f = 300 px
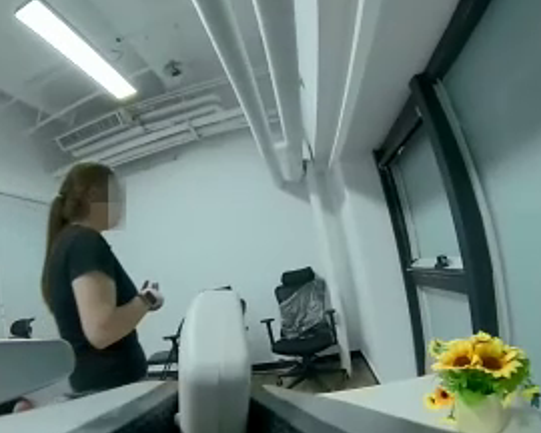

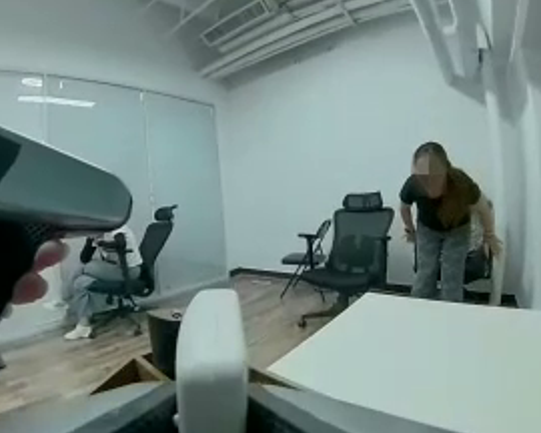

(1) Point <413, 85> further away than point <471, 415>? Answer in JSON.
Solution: {"result": true}
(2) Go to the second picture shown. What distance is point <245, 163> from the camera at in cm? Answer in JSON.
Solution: {"result_cm": 390}
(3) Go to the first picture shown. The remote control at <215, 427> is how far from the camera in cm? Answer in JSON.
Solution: {"result_cm": 8}
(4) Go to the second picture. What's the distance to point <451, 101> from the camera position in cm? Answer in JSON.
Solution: {"result_cm": 257}
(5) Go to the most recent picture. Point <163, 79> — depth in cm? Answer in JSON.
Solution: {"result_cm": 328}
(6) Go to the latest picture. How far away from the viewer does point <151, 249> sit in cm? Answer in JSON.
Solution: {"result_cm": 258}
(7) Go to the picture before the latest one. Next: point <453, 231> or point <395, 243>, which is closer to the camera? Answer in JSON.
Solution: {"result": "point <453, 231>"}
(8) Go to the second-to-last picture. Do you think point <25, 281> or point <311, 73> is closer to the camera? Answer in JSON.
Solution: {"result": "point <311, 73>"}
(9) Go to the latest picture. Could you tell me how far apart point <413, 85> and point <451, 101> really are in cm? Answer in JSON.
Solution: {"result_cm": 39}
